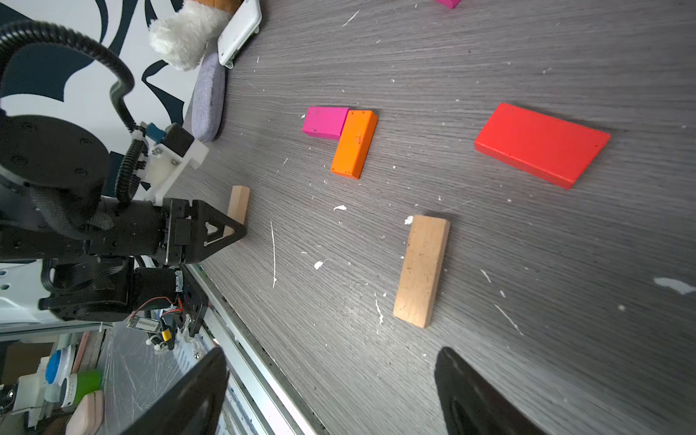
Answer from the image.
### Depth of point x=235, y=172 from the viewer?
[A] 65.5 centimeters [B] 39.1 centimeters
B

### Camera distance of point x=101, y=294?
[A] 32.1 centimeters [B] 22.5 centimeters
A

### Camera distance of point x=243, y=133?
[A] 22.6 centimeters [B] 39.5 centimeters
B

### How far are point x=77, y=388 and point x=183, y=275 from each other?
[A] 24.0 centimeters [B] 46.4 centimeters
B

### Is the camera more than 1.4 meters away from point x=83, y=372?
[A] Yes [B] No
B

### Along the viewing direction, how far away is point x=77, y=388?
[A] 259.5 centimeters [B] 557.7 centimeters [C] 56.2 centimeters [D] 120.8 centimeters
C

